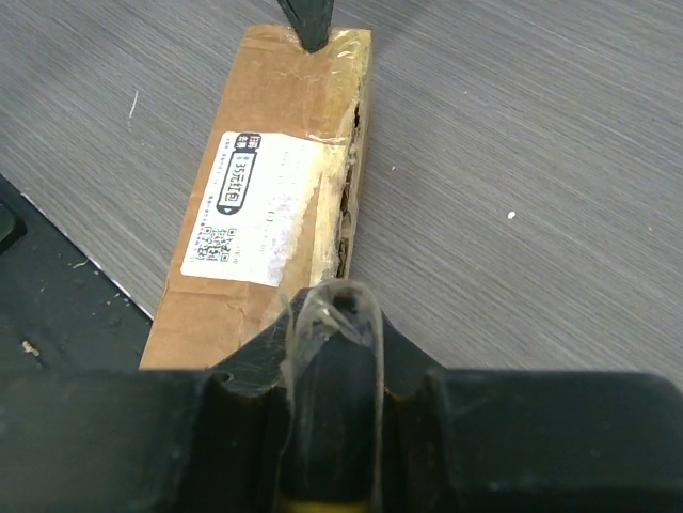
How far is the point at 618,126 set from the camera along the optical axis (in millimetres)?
273

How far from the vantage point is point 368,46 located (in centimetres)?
22.4

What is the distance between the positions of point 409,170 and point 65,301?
0.235m

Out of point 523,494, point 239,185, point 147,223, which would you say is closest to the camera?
point 523,494

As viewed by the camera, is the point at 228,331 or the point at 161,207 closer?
the point at 228,331

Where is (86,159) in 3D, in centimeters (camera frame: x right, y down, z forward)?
(-18.4, -6.9, 29.7)

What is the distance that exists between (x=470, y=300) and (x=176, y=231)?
7.50 inches

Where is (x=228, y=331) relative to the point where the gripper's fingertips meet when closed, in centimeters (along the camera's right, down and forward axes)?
(-4.4, 1.3, 2.2)

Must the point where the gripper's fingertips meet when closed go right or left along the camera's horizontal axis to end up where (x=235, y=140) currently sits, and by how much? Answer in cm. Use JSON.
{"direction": "left", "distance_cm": 4.9}

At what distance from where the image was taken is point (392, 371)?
81mm

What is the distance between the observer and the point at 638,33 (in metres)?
0.296

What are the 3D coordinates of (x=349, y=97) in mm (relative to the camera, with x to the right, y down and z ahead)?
(3, -79, 209)

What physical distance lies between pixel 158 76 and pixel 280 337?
0.295 meters

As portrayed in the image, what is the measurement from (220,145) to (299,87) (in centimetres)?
5.1

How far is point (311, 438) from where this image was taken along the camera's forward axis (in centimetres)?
6.9

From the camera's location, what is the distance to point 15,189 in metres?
0.294

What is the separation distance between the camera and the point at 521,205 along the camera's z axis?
0.261m

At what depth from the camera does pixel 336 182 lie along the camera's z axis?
0.634 ft

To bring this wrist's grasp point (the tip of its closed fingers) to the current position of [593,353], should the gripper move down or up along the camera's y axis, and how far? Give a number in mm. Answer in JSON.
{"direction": "down", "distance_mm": 36}

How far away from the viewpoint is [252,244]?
183 millimetres

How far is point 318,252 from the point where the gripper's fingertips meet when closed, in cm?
3.9

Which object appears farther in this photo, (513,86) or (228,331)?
(513,86)

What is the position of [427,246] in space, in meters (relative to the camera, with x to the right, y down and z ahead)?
(0.052, -0.006, 0.257)

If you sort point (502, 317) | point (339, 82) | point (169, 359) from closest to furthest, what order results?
point (169, 359), point (339, 82), point (502, 317)

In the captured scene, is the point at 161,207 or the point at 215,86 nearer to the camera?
the point at 161,207

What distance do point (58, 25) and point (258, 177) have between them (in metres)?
0.291

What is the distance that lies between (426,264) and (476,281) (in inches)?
1.22
